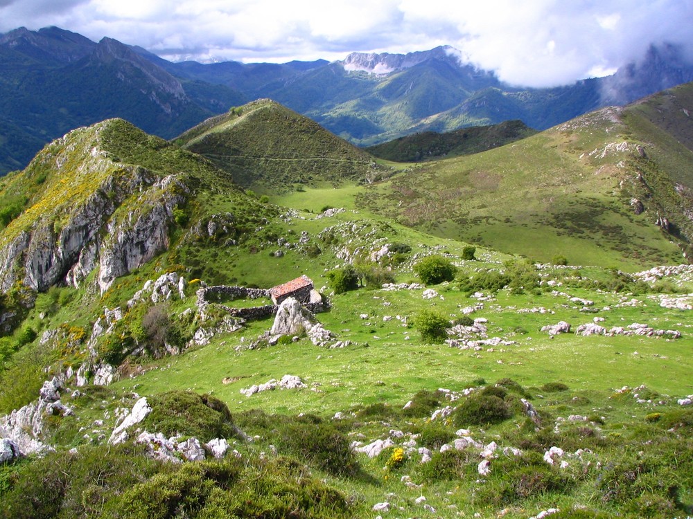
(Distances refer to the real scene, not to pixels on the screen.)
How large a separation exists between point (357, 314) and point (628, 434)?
26765mm

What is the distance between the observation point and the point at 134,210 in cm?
7062

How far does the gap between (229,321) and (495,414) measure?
30041 mm

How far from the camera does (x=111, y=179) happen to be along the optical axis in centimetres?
7481

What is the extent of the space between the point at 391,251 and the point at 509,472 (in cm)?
4459

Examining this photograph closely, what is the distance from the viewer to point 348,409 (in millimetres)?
18906

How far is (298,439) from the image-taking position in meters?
13.2

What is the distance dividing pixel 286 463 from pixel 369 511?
264cm

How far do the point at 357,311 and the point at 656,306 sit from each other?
79.1ft

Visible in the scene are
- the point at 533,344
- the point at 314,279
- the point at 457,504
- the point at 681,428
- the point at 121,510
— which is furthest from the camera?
the point at 314,279

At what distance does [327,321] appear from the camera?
3788 cm

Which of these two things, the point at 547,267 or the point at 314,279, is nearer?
the point at 547,267

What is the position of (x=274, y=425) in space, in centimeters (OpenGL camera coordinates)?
(-278, -646, -1548)

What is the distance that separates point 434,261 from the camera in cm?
4491

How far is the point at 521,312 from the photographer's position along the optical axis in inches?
1282

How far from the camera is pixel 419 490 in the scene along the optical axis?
35.7 ft

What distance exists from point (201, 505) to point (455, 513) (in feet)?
18.6

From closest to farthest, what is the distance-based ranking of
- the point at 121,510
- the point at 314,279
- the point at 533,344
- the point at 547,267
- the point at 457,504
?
the point at 121,510
the point at 457,504
the point at 533,344
the point at 547,267
the point at 314,279

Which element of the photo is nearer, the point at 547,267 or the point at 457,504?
the point at 457,504

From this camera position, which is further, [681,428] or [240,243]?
[240,243]

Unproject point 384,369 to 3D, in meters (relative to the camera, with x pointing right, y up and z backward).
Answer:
(2.35, -6.85, -24.88)

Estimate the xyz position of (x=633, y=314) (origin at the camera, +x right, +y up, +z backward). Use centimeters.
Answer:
(2112, -405, -2934)

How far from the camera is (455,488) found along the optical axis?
1051cm
